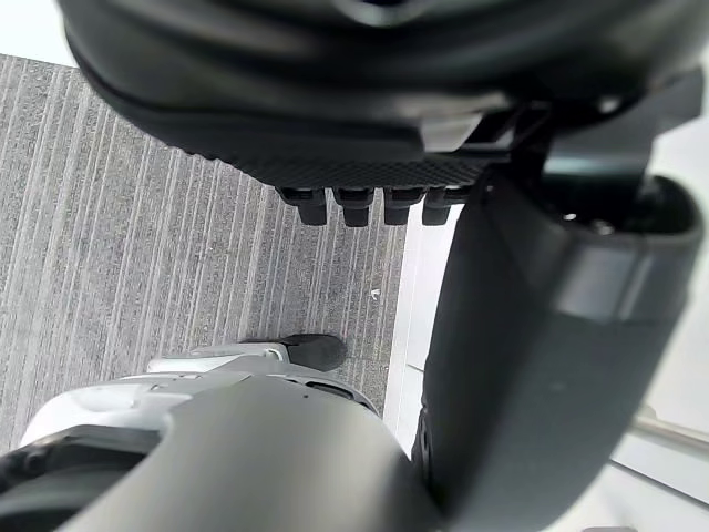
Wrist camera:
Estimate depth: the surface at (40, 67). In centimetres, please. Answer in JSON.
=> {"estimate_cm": 57.7}
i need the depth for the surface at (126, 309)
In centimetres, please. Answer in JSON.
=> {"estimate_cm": 57.9}
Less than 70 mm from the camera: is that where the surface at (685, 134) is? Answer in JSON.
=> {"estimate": false}
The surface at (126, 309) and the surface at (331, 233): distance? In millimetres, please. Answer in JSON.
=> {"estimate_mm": 388}
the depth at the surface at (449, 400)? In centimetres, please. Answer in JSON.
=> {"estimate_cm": 6.7}
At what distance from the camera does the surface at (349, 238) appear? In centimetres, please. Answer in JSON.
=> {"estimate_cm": 66.4}
